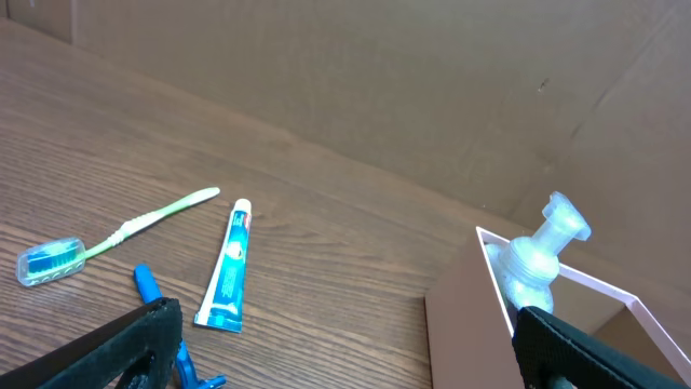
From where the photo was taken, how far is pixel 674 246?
0.684 metres

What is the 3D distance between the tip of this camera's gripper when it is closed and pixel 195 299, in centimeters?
21.7

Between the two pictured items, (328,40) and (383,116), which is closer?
(328,40)

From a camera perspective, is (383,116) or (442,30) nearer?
(442,30)

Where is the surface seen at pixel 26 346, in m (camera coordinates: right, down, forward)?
(-0.187, 0.088, 0.204)

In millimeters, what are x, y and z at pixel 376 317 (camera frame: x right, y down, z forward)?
(28, 115, 331)

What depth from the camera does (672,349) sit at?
11.85 inches

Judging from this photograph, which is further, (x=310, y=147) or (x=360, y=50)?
(x=310, y=147)

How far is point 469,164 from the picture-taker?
615mm

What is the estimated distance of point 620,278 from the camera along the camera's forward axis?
25.61 inches

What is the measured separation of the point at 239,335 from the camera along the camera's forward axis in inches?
10.29

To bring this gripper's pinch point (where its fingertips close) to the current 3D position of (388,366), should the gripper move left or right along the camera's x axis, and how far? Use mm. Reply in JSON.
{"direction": "right", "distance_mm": 36}

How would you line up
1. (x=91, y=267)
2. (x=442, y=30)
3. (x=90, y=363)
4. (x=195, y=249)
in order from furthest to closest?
(x=442, y=30) → (x=195, y=249) → (x=91, y=267) → (x=90, y=363)

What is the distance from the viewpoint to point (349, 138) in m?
0.600

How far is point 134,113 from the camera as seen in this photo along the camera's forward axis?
45.5cm

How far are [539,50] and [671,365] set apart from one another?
1.385 feet

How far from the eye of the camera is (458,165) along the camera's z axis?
2.025 ft

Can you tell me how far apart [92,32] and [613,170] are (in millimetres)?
889

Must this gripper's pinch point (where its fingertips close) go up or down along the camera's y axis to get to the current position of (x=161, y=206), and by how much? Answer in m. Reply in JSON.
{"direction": "up", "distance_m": 0.023}

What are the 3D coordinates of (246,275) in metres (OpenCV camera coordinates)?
(-0.089, 0.071, 0.312)

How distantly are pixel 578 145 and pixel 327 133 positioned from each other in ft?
1.393

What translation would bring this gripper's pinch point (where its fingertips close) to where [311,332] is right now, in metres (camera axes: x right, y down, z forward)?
(-0.028, 0.079, 0.194)

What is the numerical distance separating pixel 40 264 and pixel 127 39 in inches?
17.37

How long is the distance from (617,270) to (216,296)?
0.749 metres

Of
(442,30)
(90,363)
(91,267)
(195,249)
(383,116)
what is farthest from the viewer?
(383,116)

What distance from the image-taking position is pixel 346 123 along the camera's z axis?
0.587 meters

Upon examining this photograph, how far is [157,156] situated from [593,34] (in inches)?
24.15
